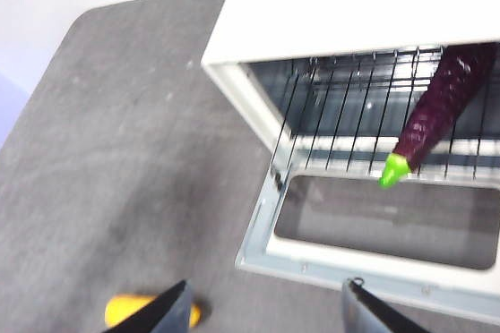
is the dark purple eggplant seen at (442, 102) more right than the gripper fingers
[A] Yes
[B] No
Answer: A
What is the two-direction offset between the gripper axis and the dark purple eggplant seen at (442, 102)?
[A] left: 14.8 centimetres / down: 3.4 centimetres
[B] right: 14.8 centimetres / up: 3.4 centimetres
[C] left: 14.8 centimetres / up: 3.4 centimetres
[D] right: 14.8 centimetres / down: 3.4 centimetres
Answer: B
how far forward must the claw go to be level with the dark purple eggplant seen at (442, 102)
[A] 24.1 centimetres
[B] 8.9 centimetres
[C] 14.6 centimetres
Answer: A
